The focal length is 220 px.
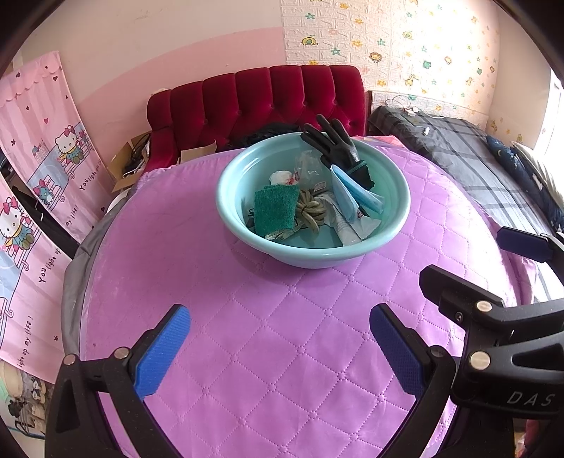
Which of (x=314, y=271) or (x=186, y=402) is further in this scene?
(x=314, y=271)

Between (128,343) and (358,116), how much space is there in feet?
4.573

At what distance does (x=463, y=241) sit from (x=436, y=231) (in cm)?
6.2

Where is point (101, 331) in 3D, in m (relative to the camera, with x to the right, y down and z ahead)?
(-0.300, 0.149, 0.254)

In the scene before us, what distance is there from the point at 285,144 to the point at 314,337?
0.320 m

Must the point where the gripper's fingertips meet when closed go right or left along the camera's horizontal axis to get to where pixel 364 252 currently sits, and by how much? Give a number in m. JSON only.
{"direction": "right", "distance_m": 0.087}

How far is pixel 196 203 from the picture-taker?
40.7cm

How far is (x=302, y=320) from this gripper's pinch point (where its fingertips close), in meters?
0.152

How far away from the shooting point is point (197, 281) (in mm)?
307

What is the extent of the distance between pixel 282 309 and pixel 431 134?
4.349ft

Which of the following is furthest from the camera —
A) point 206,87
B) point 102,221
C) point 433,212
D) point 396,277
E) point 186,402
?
point 206,87

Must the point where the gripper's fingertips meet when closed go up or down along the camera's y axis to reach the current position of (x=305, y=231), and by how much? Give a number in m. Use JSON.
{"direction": "up", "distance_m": 0.054}

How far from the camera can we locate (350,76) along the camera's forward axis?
0.904m

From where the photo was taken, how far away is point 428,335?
0.219m

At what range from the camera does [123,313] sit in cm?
27.5

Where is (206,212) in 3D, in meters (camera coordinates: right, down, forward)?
(-0.135, -0.058, 0.389)

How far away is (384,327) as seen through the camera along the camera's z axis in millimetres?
91

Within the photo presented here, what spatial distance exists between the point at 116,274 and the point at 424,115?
180.8cm

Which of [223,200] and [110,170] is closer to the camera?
[223,200]

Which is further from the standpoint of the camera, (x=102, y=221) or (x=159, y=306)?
(x=102, y=221)

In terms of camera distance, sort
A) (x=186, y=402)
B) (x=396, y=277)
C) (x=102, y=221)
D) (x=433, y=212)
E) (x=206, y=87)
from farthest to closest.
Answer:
(x=206, y=87)
(x=102, y=221)
(x=433, y=212)
(x=396, y=277)
(x=186, y=402)

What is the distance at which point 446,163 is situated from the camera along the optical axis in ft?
2.533

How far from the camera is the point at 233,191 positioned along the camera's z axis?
0.306 meters

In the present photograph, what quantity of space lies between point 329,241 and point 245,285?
0.143 m

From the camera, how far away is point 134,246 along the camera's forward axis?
0.352 m

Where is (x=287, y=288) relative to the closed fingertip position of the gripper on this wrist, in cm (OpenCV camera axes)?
(1.4, 2.6, 16.3)

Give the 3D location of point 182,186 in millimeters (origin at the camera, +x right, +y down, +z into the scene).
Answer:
(-216, -130, 444)
